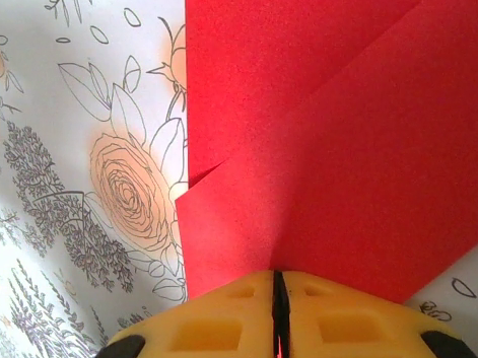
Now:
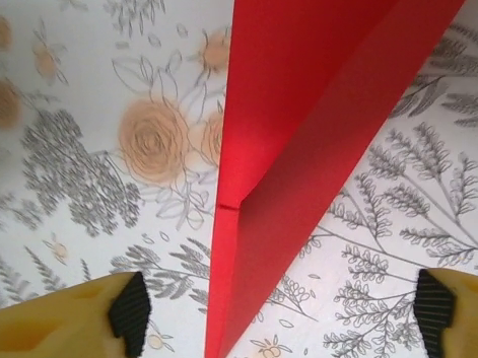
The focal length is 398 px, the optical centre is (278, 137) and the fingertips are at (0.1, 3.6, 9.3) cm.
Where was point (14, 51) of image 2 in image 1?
out of view
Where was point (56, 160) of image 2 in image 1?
[40, 188]
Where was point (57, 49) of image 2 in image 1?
out of view
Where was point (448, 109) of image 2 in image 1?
out of view
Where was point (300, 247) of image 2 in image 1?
out of view
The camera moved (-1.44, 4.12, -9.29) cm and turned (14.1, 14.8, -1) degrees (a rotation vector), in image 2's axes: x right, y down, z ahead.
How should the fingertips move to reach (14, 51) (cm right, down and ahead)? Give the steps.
In image 1: out of view, so can't triangulate
Depth ~ 21.6 cm
Right of the camera ~ -14.5 cm
Down from the camera ~ -4.8 cm
Offset = (right, down, depth) - fingertips = (-14.5, -4.8, 21.6) - (0.1, 3.6, 9.3) = (-14.6, -8.4, 12.3) cm
Between the fingers? no
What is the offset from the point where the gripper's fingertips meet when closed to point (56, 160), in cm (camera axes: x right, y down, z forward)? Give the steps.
In image 1: (40, 188)
Lens distortion: small
Corrected for the turn = (40, 188) rotated by (-14.1, -14.8, 1) degrees = (-160, 313)
Disparity in x = -160 - 56 = -216 px
Pixels from centre = -160 - 278 = -438 px
Depth = (focal length * move right - pixels from centre * move ahead) / disparity = (398 * (-1.44) - (-438) * (-9.29)) / (-216) = (-573.12 - 4069.02) / (-216) = -4642.14 / (-216) = 21.5 cm
Right of the camera = (x - centre x) * depth / focal length = (56 - 278) * 21.5 / 398 = -12.0 cm
Down from the camera = (y - centre y) * depth / focal length = (160 - 137) * 21.5 / 398 = 1.2 cm
Offset = (right, down, depth) - fingertips = (-12.0, 1.2, 21.5) - (0.1, 3.6, 9.3) = (-12.1, -2.4, 12.2) cm
Between the fingers? no
